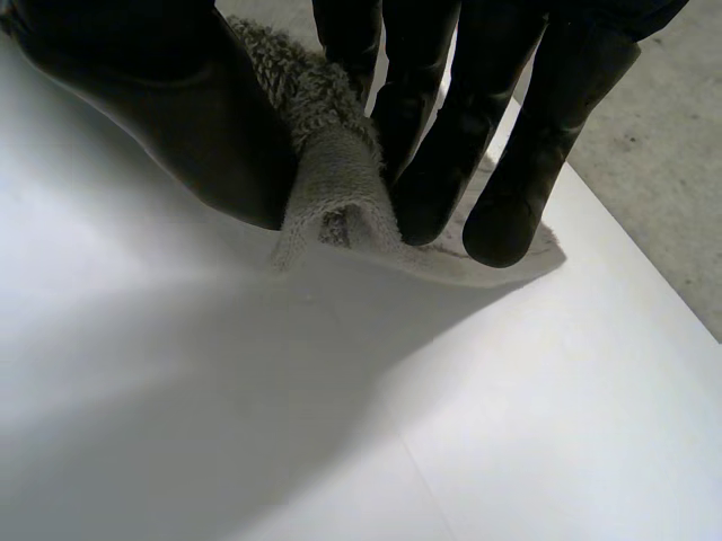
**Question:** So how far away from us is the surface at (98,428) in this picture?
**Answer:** Approximately 12.7 cm.

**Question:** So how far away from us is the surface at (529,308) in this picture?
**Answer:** Approximately 30.0 cm.

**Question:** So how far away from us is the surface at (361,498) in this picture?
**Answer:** Approximately 15.9 cm.

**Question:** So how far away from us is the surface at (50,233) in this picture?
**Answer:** Approximately 15.0 cm.

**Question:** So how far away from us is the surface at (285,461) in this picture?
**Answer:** Approximately 15.1 cm.

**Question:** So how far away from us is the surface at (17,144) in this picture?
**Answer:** Approximately 16.1 cm.

